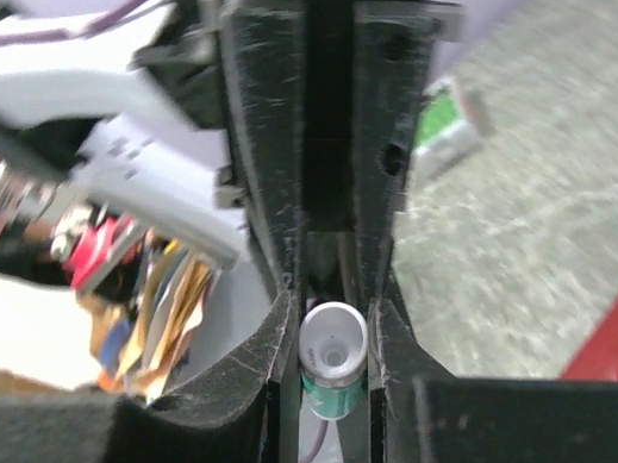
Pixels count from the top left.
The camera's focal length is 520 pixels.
At what distance from the camera does pixel (592, 205) appear?
Answer: 45.2 centimeters
At what distance from the camera does pixel (291, 130) appear?
Answer: 15.5 centimeters
At what distance from the camera does pixel (105, 318) appear?
Answer: 314.9 centimeters
At what distance from the camera does pixel (532, 182) appear?
Answer: 51.7 centimeters
At what distance from the camera does pixel (253, 31) appear?
Answer: 14.3 centimeters
At what distance from the camera does pixel (529, 282) appear?
Answer: 46.3 centimeters
Find the depth of pixel (557, 250).
Answer: 45.7 centimeters
Pixel (592, 205) is how far from pixel (529, 282)?
Answer: 9.2 centimeters
